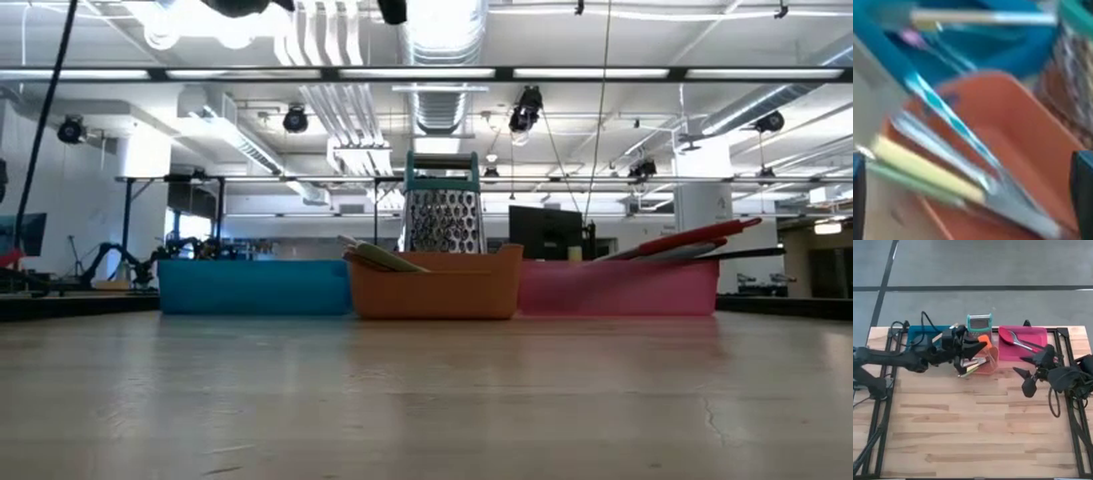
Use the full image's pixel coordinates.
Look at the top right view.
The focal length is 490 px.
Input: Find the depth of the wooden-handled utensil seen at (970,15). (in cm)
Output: 62.1 centimeters
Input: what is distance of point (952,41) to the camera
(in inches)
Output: 26.0 inches
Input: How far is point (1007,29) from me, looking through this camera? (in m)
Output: 0.638 meters
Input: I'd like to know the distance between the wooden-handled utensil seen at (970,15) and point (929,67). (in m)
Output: 0.083 meters
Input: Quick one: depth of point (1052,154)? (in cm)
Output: 48.5 centimeters
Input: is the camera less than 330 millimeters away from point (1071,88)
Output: no
